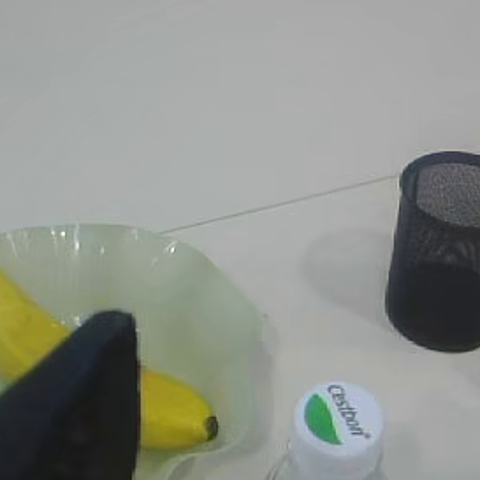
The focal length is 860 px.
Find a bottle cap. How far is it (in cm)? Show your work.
Pixel: (338, 419)
Edges: (293, 430), (381, 437)
Span in the image = √((381 - 293)² + (437 - 430)²) = 88 px
True span ≈ 2.9 cm
Distance from the camera = focal length × true span / span in the image = 860 × 2.9 / 88 = 28.3 cm
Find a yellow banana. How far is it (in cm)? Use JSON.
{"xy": [6, 322], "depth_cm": 49.5}
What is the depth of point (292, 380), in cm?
53.2
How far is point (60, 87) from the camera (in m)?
0.789
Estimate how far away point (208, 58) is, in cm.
85.6
